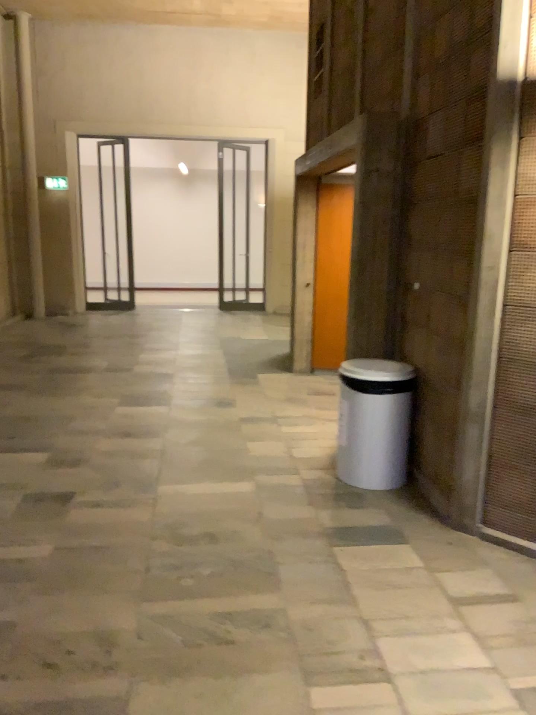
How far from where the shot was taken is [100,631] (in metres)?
2.30

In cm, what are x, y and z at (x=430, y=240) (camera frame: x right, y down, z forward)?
(96, -64, 353)

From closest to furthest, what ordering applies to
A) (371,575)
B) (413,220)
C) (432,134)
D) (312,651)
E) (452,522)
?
1. (312,651)
2. (371,575)
3. (452,522)
4. (432,134)
5. (413,220)

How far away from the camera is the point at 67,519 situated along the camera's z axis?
3.16 meters

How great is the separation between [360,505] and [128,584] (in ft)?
4.59

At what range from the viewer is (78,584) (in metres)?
2.60

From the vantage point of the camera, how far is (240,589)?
259 cm

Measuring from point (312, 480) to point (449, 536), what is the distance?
935 millimetres

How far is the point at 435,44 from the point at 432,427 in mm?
2203

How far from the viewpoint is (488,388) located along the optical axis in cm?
293

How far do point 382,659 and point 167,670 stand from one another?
2.54 ft

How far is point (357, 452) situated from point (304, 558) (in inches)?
36.6

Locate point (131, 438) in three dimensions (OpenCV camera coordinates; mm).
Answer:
(-990, 648, 4371)

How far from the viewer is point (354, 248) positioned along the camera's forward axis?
393cm

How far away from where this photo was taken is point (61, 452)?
409cm

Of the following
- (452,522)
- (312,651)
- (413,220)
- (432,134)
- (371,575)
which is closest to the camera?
(312,651)

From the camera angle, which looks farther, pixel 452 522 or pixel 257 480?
pixel 257 480

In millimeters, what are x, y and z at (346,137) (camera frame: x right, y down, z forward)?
(567, -1520, 4281)

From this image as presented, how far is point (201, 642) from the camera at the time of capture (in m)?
2.25

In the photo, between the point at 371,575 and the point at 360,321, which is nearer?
the point at 371,575

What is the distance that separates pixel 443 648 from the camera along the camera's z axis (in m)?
2.25

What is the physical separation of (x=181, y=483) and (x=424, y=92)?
278 centimetres
